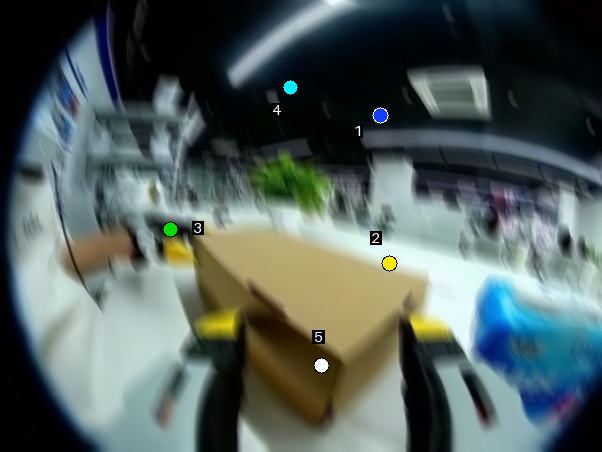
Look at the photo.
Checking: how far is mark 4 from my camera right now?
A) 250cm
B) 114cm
A
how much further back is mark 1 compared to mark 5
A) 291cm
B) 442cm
A
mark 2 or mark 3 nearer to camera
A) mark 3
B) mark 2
A
